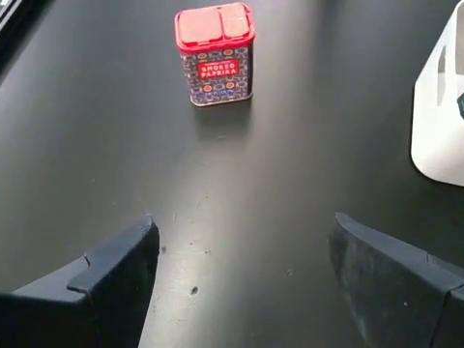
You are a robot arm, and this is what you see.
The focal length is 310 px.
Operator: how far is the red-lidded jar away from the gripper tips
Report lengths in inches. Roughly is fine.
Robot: 8
